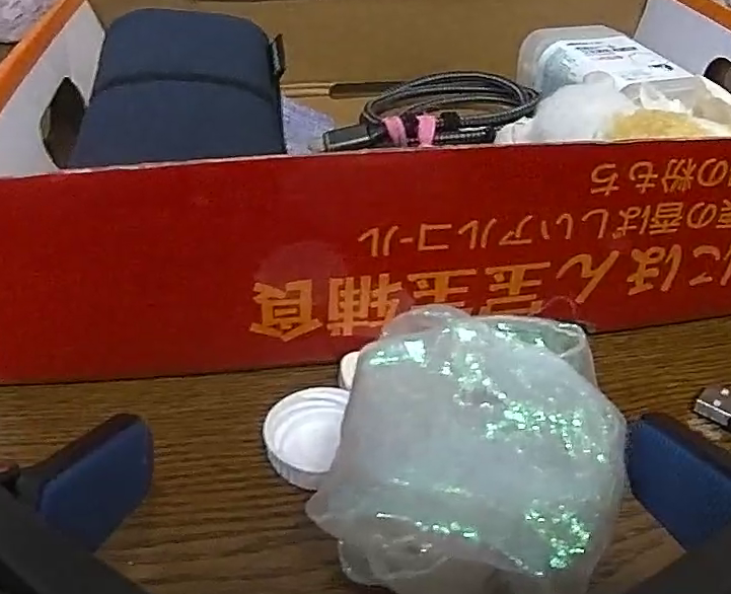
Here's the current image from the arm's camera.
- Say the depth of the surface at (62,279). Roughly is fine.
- 8 in.
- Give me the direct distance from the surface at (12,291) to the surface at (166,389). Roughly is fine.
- 2 in.
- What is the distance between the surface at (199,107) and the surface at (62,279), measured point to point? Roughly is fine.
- 3 in.
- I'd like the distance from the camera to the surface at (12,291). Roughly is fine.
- 8 in.
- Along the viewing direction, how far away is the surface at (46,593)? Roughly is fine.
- 3 in.
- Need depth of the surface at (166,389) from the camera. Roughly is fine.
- 8 in.
